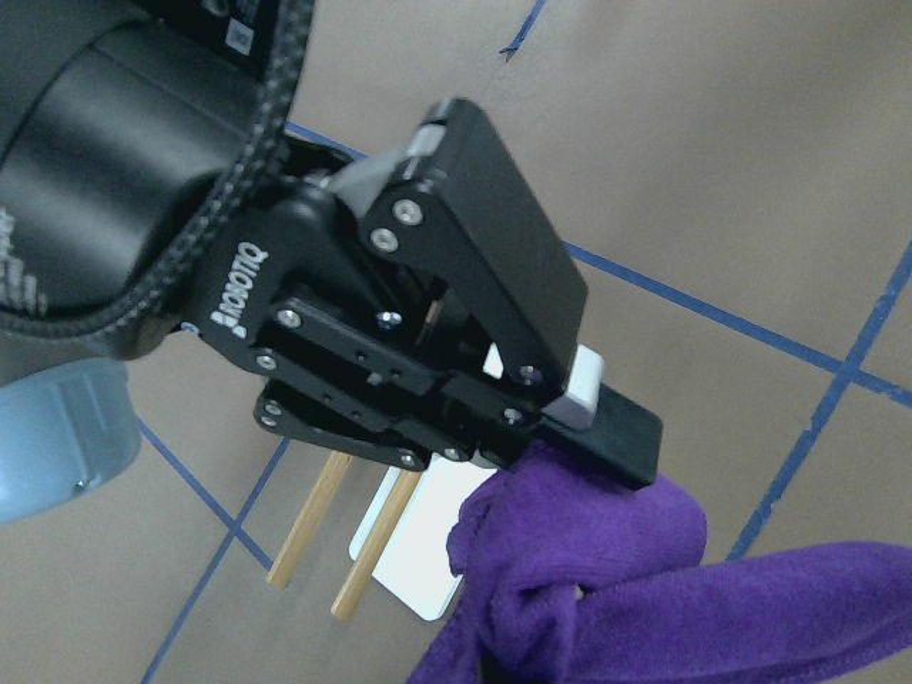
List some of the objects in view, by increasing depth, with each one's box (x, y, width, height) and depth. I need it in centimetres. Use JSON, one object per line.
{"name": "wooden stick", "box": [266, 450, 86, 139], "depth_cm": 47.0}
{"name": "wooden stick", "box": [331, 470, 91, 150], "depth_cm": 47.4}
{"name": "white rectangular board", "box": [349, 455, 147, 166], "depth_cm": 56.6}

